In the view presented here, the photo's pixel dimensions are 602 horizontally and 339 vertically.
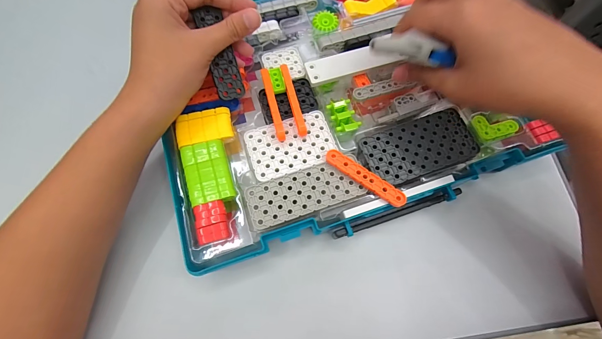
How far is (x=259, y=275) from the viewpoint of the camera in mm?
253

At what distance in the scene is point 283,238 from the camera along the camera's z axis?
0.756ft

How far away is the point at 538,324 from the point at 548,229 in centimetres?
8.6

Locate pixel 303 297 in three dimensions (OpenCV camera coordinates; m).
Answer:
(0.002, 0.114, 0.252)

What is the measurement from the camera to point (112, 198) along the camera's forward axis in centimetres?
21.6

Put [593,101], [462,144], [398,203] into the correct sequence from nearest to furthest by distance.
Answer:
[593,101], [398,203], [462,144]

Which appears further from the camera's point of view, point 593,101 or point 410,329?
point 410,329

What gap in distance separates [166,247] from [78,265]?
67mm

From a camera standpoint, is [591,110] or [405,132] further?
[405,132]

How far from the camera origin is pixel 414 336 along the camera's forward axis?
0.236 meters

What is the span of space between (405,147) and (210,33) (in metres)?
0.189

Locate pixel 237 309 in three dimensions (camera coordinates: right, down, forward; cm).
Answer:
(-5.6, 12.2, 24.4)

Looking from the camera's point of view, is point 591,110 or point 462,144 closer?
point 591,110

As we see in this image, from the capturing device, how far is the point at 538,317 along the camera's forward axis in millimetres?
243

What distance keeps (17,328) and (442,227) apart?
0.331 meters

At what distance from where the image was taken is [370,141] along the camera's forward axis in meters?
0.253

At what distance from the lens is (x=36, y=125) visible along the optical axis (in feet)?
1.444

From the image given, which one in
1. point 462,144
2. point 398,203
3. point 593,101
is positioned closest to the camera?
point 593,101

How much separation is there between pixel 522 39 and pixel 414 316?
21.9 centimetres

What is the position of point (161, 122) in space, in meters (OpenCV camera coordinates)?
(-0.111, -0.038, 0.224)

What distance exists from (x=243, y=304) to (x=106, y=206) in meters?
0.137

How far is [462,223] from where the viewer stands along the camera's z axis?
268 millimetres

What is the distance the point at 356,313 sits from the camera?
0.247 meters
